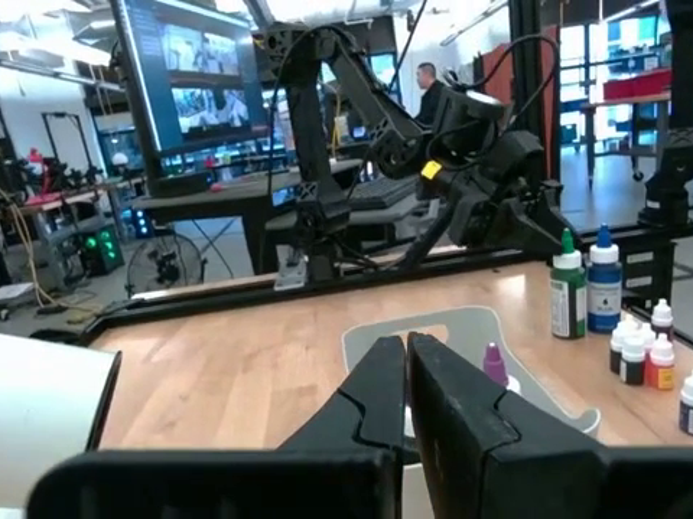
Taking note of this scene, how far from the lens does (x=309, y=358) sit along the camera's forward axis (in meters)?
0.56

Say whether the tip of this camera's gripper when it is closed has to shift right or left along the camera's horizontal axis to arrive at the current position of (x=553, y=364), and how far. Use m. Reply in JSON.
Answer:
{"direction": "right", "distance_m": 0.198}

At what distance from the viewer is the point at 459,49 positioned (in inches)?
166.74

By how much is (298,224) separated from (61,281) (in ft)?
12.26

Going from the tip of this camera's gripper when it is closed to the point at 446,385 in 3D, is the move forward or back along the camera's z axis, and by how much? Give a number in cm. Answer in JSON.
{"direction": "back", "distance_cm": 3.2}

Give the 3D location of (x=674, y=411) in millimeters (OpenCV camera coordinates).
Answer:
(267, 124, 369)

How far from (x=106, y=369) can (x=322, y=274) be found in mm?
485

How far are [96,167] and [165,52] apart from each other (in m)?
3.96

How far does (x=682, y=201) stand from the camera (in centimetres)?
77.1

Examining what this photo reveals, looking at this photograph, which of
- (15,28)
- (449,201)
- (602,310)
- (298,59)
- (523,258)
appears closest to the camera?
(602,310)

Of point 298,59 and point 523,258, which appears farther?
point 523,258

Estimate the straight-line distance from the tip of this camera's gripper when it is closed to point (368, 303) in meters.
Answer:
0.60

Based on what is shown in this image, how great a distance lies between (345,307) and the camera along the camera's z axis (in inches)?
27.81

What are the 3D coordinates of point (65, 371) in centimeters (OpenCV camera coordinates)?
(-18.1, 7.2, 30.3)

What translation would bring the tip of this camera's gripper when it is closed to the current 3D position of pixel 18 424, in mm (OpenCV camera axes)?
(-204, 76, 164)

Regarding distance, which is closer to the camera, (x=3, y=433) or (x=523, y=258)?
(x=3, y=433)

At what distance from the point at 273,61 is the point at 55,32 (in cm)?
485.8

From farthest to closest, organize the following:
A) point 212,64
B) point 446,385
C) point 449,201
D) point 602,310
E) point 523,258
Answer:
1. point 212,64
2. point 523,258
3. point 449,201
4. point 602,310
5. point 446,385

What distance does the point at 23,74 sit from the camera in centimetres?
435.7

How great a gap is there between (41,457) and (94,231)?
4377 millimetres

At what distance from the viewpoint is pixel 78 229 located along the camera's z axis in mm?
4029

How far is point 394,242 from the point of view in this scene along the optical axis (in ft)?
3.35

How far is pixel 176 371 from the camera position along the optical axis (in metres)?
0.58

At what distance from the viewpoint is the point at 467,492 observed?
68mm

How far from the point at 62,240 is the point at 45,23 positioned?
2090mm

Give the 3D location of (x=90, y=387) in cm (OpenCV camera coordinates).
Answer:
(-16.5, 8.2, 30.1)

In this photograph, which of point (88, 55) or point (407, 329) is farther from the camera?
point (88, 55)
